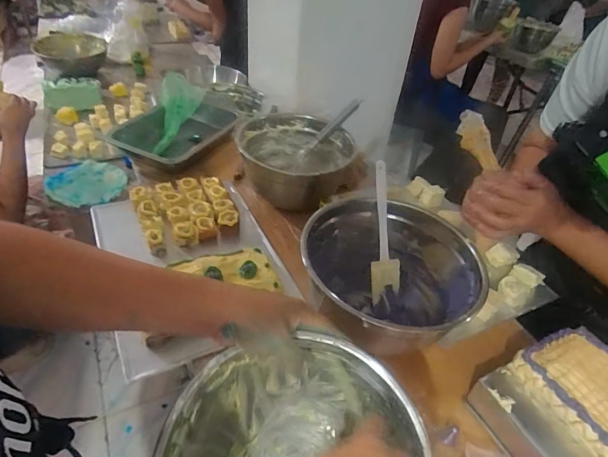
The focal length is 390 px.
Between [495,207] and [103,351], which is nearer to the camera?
[495,207]

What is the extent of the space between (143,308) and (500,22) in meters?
2.031

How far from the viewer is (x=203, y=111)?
94.9 cm

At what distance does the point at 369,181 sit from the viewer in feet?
2.879

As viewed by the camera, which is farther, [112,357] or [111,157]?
[112,357]

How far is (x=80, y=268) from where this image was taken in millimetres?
313

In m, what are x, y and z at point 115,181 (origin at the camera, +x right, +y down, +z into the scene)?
(-0.476, -0.120, 0.992)

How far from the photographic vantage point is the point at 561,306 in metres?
0.786

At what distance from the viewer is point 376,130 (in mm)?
1327

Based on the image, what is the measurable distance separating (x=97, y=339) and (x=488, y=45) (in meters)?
2.058

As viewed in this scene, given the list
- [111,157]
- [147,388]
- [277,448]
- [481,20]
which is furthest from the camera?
[481,20]

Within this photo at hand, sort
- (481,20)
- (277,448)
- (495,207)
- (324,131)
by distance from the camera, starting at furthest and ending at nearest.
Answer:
(481,20) > (324,131) > (495,207) > (277,448)

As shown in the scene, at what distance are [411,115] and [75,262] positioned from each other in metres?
1.837

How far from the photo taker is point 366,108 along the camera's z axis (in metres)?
1.298

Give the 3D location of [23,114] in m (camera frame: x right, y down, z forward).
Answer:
(-0.783, -0.318, 1.096)

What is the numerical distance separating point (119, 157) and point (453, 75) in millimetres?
1890

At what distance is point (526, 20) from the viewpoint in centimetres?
171.4

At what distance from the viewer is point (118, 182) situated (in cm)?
98.9

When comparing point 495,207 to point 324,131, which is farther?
point 324,131

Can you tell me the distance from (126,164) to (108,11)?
3.338ft

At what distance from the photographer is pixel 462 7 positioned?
1619 millimetres

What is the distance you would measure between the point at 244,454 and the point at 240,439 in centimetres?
1.5

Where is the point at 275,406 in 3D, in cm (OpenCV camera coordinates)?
(-3.1, 19.4, 43.0)
